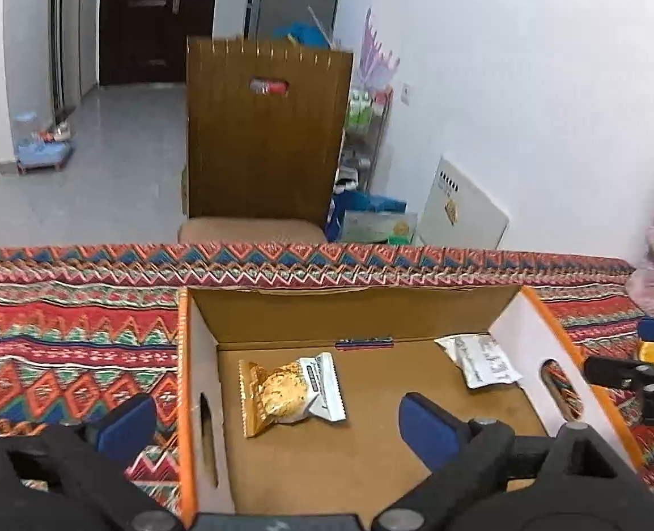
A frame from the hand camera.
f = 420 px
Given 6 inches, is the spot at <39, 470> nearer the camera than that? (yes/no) Yes.
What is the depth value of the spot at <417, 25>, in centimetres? 153.9 centimetres from the camera.
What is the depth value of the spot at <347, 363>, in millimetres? About 363 millimetres from the camera.
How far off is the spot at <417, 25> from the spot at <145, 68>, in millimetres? Approximately 3310 millimetres.
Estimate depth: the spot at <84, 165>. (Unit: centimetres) Approximately 219.3 centimetres.
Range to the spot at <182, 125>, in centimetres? 293.1 centimetres from the camera.
